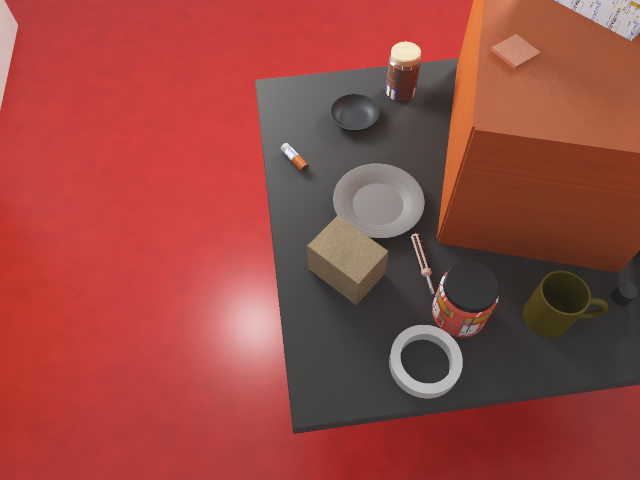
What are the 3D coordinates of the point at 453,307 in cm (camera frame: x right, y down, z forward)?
(18.9, 9.6, 81.0)

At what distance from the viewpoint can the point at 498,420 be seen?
1413 mm

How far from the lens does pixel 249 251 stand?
65.90 inches

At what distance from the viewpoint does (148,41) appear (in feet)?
7.072

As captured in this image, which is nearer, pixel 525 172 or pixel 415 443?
pixel 525 172

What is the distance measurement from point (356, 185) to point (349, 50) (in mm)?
1252

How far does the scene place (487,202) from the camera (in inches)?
33.26

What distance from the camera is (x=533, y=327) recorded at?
34.35 inches

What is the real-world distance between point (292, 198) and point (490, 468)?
83.7 cm

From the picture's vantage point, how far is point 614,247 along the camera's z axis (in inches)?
34.46

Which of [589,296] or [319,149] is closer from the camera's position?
[589,296]

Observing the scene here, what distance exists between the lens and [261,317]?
5.134ft

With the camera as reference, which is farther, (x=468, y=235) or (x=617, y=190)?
(x=468, y=235)

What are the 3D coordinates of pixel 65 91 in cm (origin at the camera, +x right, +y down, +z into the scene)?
(-90.3, -52.7, 202.5)

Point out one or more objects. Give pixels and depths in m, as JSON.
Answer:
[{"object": "cap", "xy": [624, 294], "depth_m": 0.879}, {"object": "mug", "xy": [562, 298], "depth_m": 0.888}]

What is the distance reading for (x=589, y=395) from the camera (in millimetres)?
1442

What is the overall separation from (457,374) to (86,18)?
2.082 m

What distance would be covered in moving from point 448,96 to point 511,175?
16.06 inches
